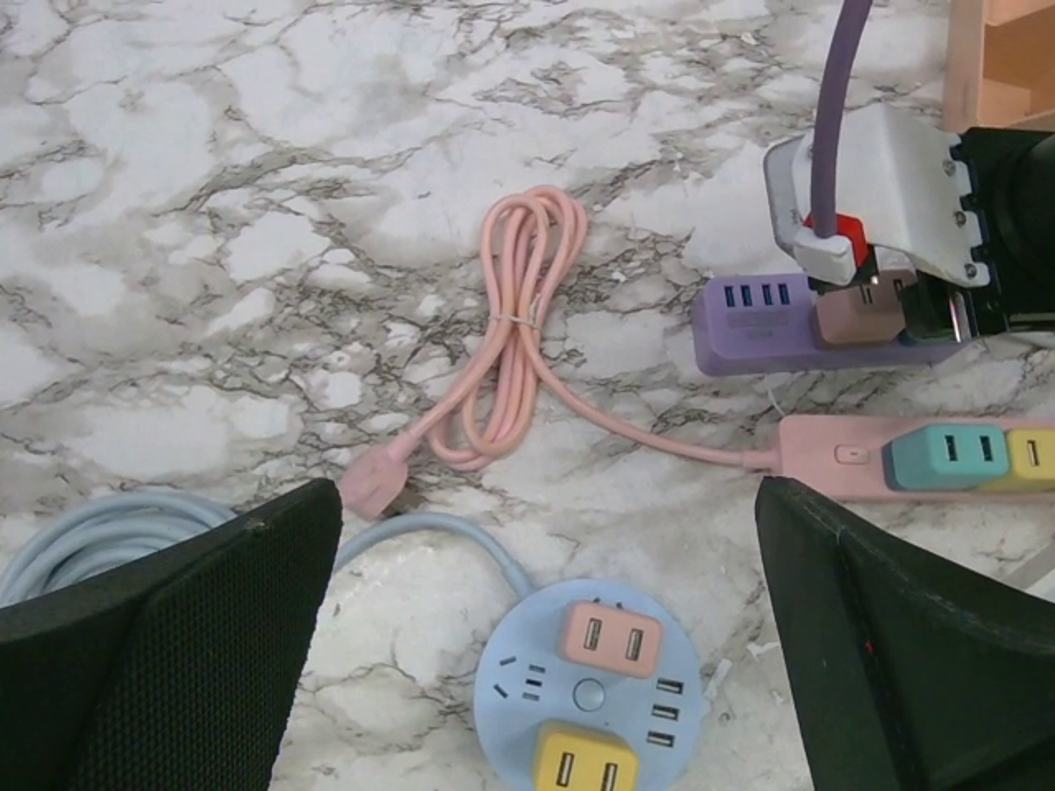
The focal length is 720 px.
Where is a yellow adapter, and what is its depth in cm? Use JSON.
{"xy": [584, 758], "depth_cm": 28.5}
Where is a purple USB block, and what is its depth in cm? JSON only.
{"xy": [754, 312], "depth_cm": 39.4}
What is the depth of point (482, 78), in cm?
45.7
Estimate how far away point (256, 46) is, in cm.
44.9
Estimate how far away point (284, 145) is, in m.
0.43
